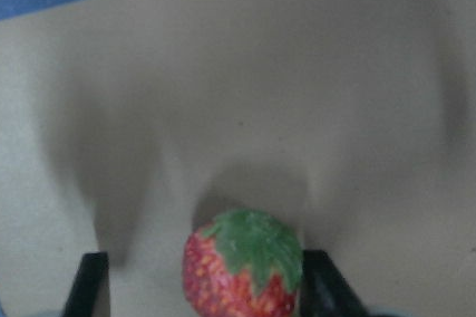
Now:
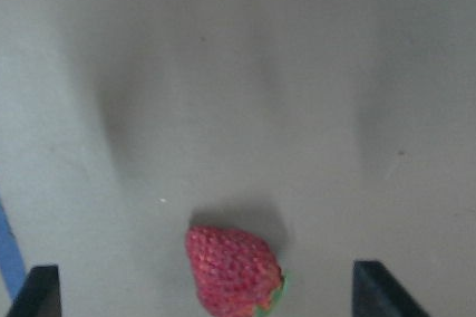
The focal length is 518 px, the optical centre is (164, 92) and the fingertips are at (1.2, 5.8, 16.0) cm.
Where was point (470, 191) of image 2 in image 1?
out of view
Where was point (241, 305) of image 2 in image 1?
out of view
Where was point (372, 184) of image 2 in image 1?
[437, 283]
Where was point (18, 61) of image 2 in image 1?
[18, 150]
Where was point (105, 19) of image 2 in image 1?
[121, 101]
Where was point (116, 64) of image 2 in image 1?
[135, 153]
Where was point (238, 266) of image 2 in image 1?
out of view
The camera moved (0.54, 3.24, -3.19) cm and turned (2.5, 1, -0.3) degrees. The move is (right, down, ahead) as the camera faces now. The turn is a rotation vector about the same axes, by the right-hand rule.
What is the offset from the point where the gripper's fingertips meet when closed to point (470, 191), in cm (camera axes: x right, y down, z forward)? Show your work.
In image 1: out of view, so can't triangulate
Depth by eye ≈ 19.5 cm
Right of the camera = (x - centre x) · depth / focal length = (470 - 164) · 19.5 / 518 = 11.5 cm
Down from the camera = (y - centre y) · depth / focal length = (191 - 92) · 19.5 / 518 = 3.7 cm
Offset = (right, down, depth) - fingertips = (11.5, 3.7, 19.5) - (1.2, 5.8, 16.0) = (10.3, -2.1, 3.5) cm
Between the fingers? no
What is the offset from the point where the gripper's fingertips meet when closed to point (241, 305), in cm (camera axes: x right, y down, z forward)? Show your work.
In image 1: out of view, so can't triangulate
Depth by eye ≈ 17.6 cm
Right of the camera = (x - centre x) · depth / focal length = (241 - 164) · 17.6 / 518 = 2.6 cm
Down from the camera = (y - centre y) · depth / focal length = (305 - 92) · 17.6 / 518 = 7.2 cm
Offset = (right, down, depth) - fingertips = (2.6, 7.2, 17.6) - (1.2, 5.8, 16.0) = (1.4, 1.4, 1.6) cm
Between the fingers? maybe
